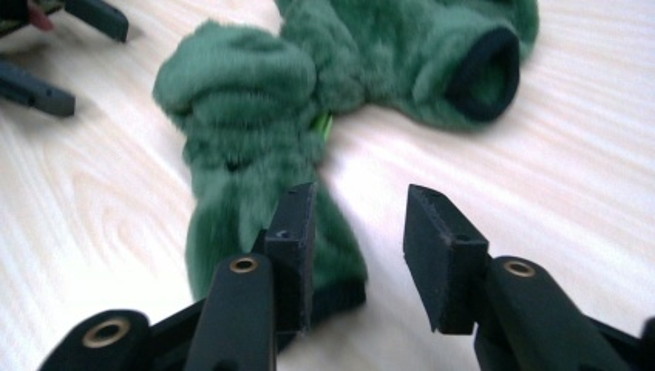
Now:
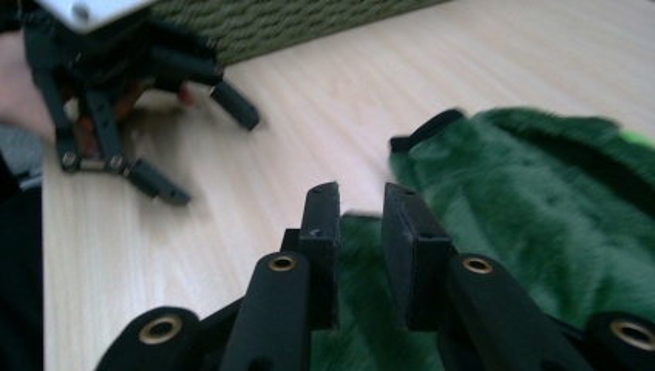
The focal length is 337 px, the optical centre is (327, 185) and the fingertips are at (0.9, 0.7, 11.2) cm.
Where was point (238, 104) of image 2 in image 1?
[99, 8]
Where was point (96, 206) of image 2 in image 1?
out of view
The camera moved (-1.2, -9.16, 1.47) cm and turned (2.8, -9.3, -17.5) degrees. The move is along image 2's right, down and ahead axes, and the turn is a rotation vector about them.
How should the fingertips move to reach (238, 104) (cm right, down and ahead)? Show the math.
Match in image 1: (99, 8)
Lens distortion: small
Without the rotation = (99, 8) rotated by (-2.8, 9.3, 17.5) degrees = (228, -5)
Shift in y = -5 - 104 = -109 px
Pixels from centre = -5 - 185 = -190 px
Depth = (focal length * move down - pixels from centre * move ahead) / shift = (337 * (-9.16) - (-190) * 1.47) / (-109) = (-3086.92 - (-279.3)) / (-109) = -2807.62 / (-109) = 25.8 cm
Right of the camera = (x - centre x) * depth / focal length = (238 - 327) * 25.8 / 337 = -6.8 cm
Down from the camera = (y - centre y) * depth / focal length = (104 - 185) * 25.8 / 337 = -6.2 cm
From the fingertips = (right, down, depth) - fingertips = (-6.8, -6.2, 25.8) - (0.9, 0.7, 11.2) = (-7.7, -6.9, 14.6) cm
If I closed now, would that point be between the fingertips? no
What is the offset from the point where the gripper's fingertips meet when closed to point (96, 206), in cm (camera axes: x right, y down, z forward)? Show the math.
Match in image 1: out of view, so can't triangulate
Depth by eye: about 23.8 cm
Right of the camera = (x - centre x) * depth / focal length = (96 - 327) * 23.8 / 337 = -16.3 cm
Down from the camera = (y - centre y) * depth / focal length = (206 - 185) * 23.8 / 337 = 1.5 cm
From the fingertips = (right, down, depth) - fingertips = (-16.3, 1.5, 23.8) - (0.9, 0.7, 11.2) = (-17.2, 0.8, 12.6) cm
If I closed now, would that point be between the fingertips? no
